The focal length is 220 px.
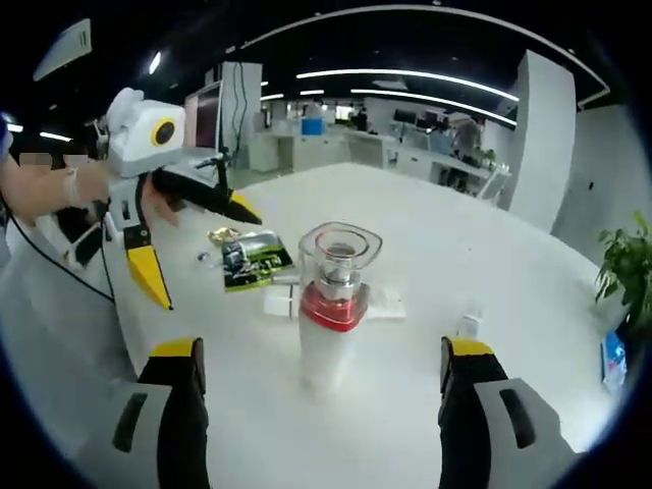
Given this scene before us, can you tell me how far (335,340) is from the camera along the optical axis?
126 millimetres

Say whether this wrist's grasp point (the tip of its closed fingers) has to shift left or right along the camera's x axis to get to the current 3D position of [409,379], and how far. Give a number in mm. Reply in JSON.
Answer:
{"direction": "right", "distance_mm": 85}

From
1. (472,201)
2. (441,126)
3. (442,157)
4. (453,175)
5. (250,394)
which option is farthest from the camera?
(441,126)

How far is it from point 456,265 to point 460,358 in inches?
14.52

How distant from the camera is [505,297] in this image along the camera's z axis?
0.955 ft

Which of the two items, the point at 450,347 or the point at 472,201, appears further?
the point at 472,201

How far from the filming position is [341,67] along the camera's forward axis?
3647mm

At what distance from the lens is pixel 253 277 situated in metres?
0.326

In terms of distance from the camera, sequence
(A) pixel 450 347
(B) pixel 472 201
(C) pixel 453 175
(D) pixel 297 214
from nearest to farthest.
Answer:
1. (A) pixel 450 347
2. (D) pixel 297 214
3. (B) pixel 472 201
4. (C) pixel 453 175

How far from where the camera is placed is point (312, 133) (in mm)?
2891

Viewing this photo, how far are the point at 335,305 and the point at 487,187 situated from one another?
1759mm

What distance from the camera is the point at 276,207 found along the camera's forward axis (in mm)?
568

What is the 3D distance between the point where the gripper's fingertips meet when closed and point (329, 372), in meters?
0.055

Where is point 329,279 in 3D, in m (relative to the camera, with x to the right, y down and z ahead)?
(0.004, 0.018, 0.115)

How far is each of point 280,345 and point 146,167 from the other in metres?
0.240

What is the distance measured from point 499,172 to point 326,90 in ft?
15.362

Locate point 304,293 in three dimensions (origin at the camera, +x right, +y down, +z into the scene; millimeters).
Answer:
(-11, 30, 132)

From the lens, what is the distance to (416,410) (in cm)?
16.0

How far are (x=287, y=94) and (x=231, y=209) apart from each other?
557.7 cm

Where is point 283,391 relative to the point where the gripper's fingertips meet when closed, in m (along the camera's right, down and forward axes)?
(-0.051, 0.093, 0.054)

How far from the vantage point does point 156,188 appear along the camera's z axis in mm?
173

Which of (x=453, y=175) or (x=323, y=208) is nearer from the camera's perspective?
(x=323, y=208)

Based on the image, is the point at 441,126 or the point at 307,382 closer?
the point at 307,382

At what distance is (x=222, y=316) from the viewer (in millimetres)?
258

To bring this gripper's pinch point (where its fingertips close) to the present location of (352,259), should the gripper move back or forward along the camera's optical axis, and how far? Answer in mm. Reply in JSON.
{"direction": "back", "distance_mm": 24}

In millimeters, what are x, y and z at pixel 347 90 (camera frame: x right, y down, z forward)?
(617, -3772, 4240)

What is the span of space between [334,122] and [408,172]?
3.481 meters
